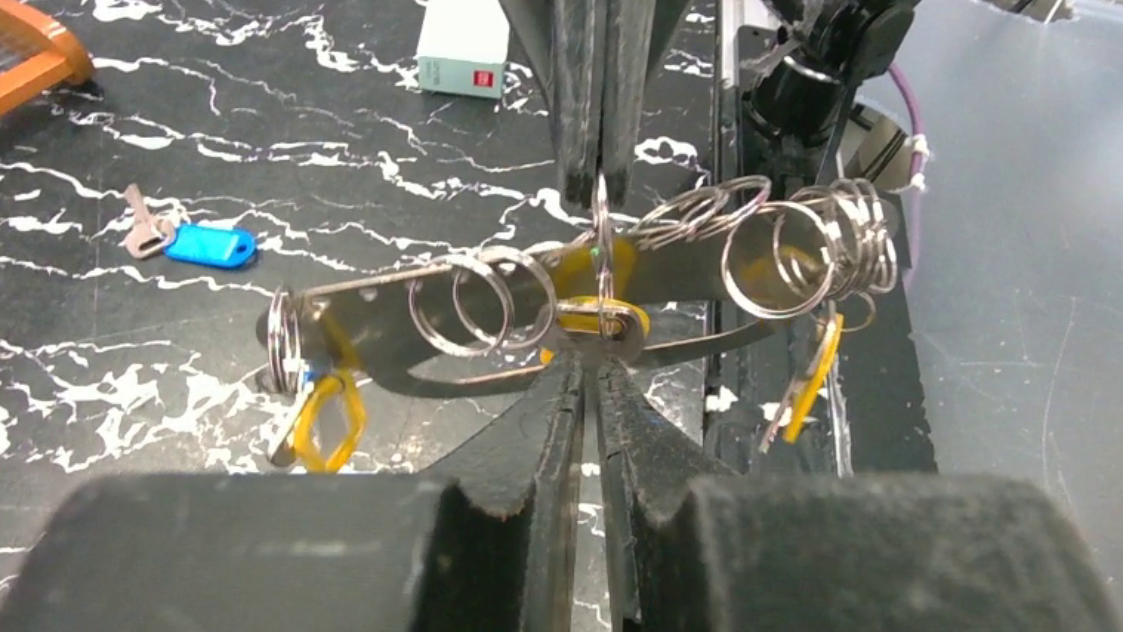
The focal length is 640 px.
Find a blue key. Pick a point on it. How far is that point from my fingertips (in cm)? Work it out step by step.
Where the fingertips would meet: at (587, 362), depth ≈ 14.9 cm
Blue key: at (206, 246), depth ≈ 33.5 cm
Forward = object depth − fingertip depth = 33.5 − 14.9 = 18.6 cm
Right of the fingertips ≈ -20.4 cm
Down from the fingertips ≈ -3.9 cm
Straight-line distance = √(forward² + right² + down²) = √(18.6² + (-20.4)² + (-3.9)²) = 27.9 cm
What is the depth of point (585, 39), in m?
0.11
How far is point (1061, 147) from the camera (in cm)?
50.9
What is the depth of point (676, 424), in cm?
32.8
